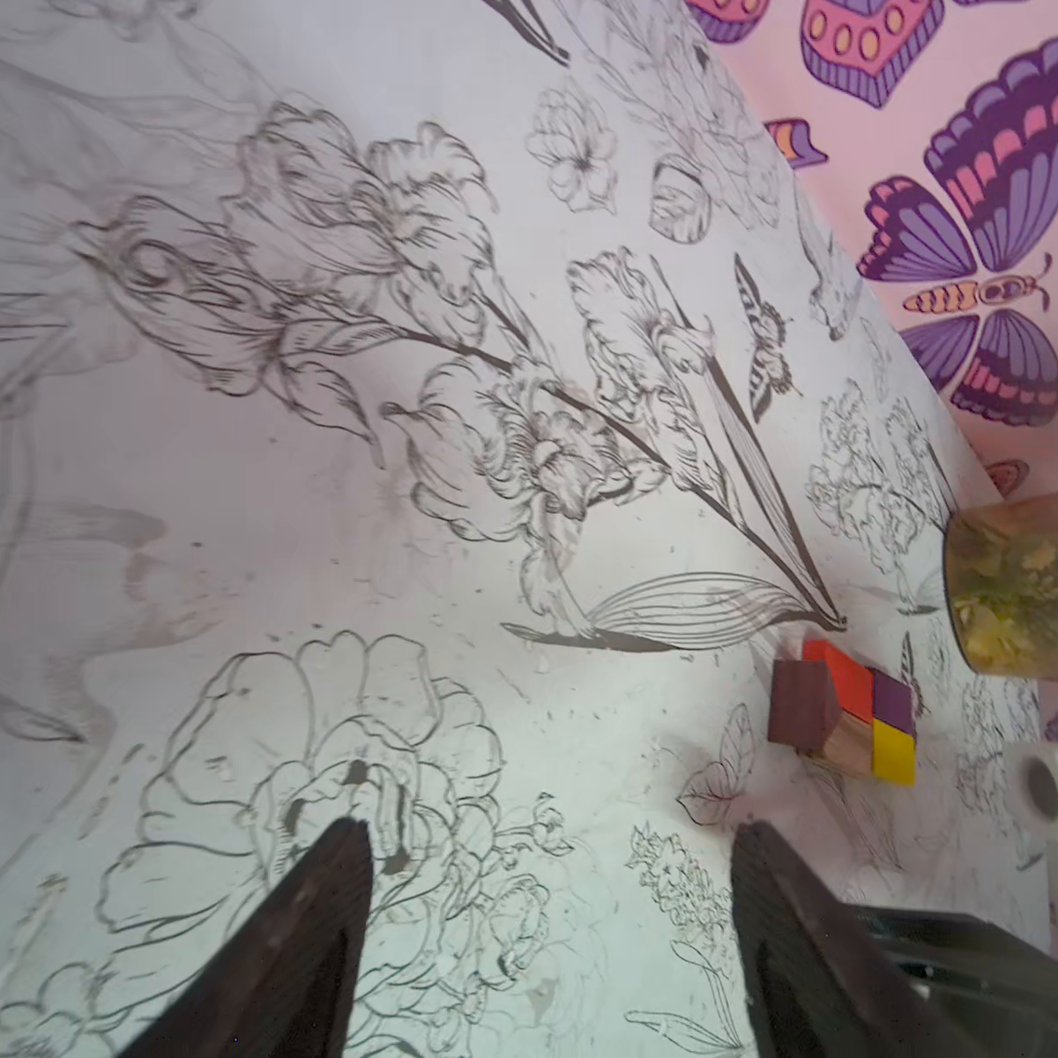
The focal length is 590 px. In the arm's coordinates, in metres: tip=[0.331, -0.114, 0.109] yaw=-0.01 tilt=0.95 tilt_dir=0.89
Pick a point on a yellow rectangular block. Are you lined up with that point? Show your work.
Yellow rectangular block: pixel (893, 743)
Spot straight below the gripper: (324, 772)
Offset right in the picture ≈ 0.355 m
Offset up in the picture ≈ -0.019 m (measured in the arm's xy plane; from this camera angle, the point appears above the landing spot)
Picture right, in the arm's axes = (cos(yaw), sin(yaw)) = (cos(-0.01), sin(-0.01)) = (1.000, -0.010)
Picture up, in the arm's axes = (-sin(yaw), cos(yaw)) = (0.010, 1.000)
Move = offset right × picture right + offset up × picture up = 0.355 × (1.000, -0.010) + (-0.019) × (0.010, 1.000) = (0.355, -0.023) m
New position = tip + move = (0.331, -0.114) + (0.355, -0.023) = (0.686, -0.137) m
Distance to move = √(0.355² + (-0.023)²) = 0.356 m
Lined up (within 0.02 m)? 0.356 ≥ 0.02, so no
